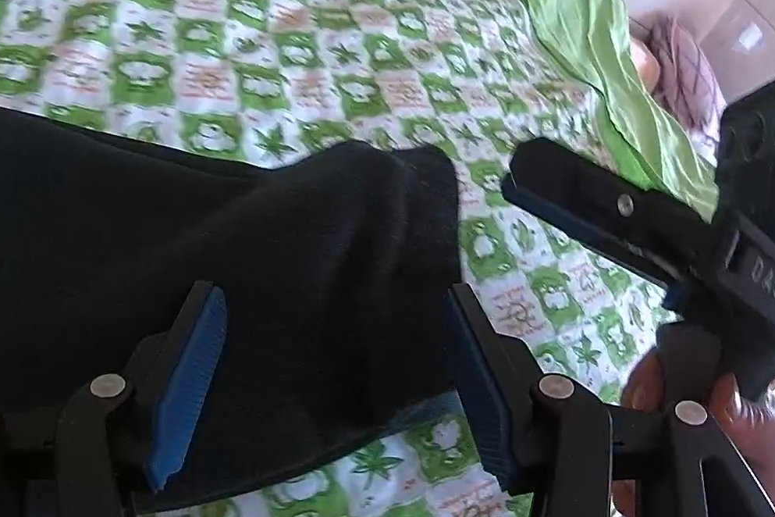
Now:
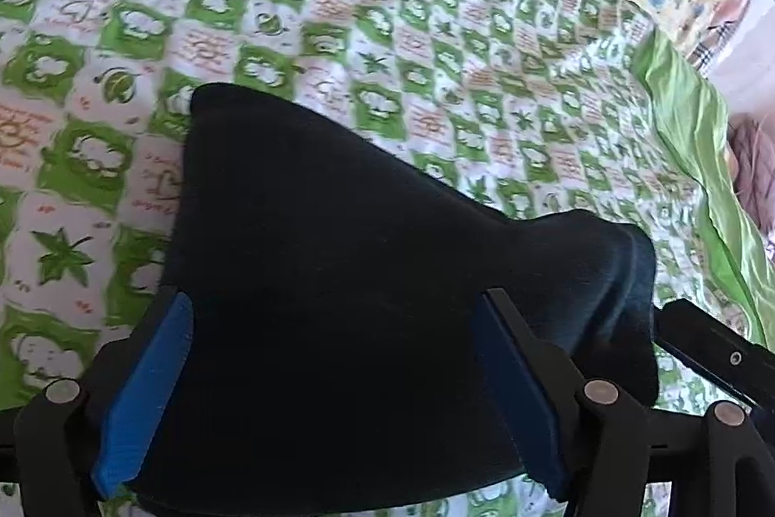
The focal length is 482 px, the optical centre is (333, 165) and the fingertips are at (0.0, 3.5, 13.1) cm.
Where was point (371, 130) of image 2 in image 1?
[129, 102]
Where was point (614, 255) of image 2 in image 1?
[356, 193]
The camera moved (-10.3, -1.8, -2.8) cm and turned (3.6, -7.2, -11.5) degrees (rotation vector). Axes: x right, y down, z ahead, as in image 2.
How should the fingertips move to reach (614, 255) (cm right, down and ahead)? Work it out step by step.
Match in image 1: (356, 193)
Lens distortion: too large to triangulate
Depth: about 19.6 cm
Right of the camera: about 13.2 cm
Down from the camera: about 4.3 cm
Offset = (right, down, depth) - fingertips = (13.2, 4.3, 19.6) - (0.0, 3.5, 13.1) = (13.2, 0.8, 6.5) cm
If I closed now, would that point be between the fingertips? no
